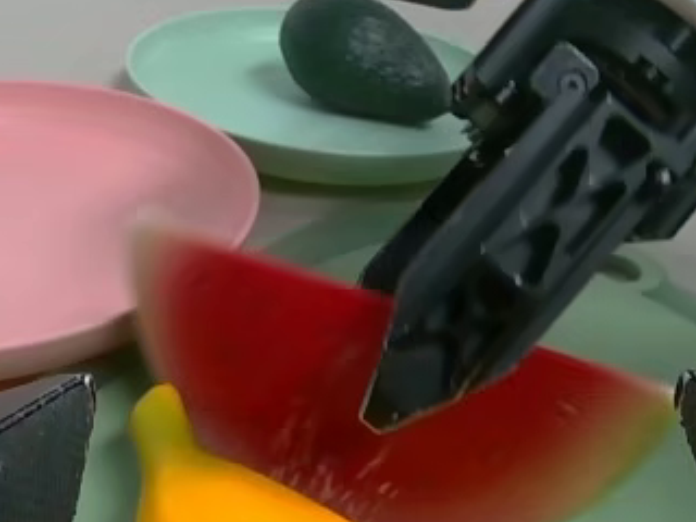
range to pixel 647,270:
0.338 m
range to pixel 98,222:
0.317 m
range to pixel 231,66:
0.460 m
